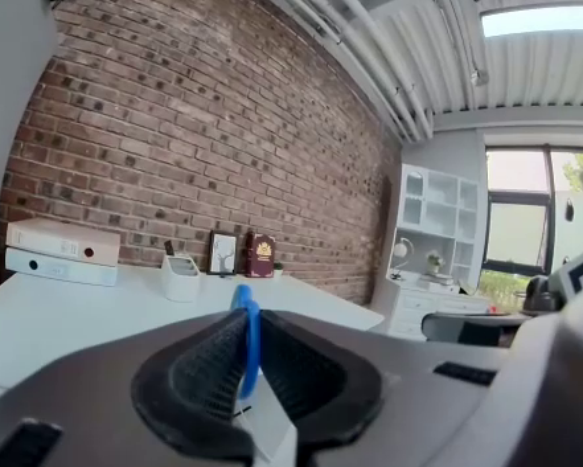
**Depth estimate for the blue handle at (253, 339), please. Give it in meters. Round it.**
0.11 meters

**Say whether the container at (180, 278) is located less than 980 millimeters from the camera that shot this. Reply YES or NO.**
YES

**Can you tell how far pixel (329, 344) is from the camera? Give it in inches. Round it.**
3 inches

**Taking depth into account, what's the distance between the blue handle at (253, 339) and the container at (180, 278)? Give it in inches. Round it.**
20 inches

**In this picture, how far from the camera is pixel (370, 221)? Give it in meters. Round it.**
2.12 meters

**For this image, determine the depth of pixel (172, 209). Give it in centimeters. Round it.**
73 centimeters

